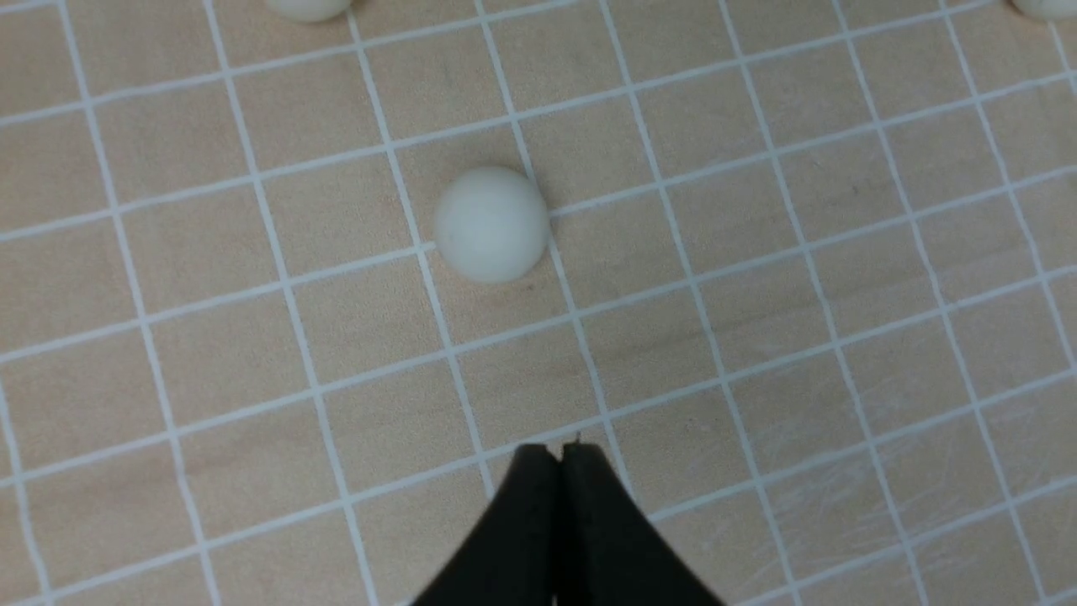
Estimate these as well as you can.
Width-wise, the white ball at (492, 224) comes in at 3.8 cm.
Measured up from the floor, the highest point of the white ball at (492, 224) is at 3.4 cm.
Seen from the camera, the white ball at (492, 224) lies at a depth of 24.7 cm.
